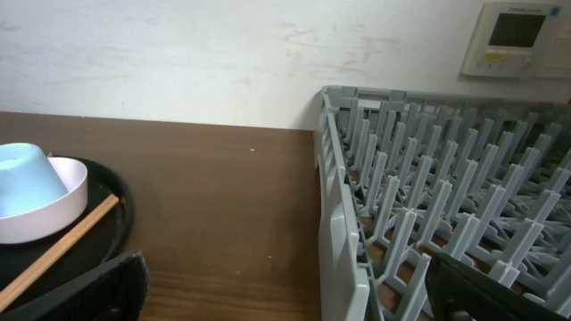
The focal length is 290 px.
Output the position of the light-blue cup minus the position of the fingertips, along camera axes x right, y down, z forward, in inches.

(-10.4, -0.2, 8.2)

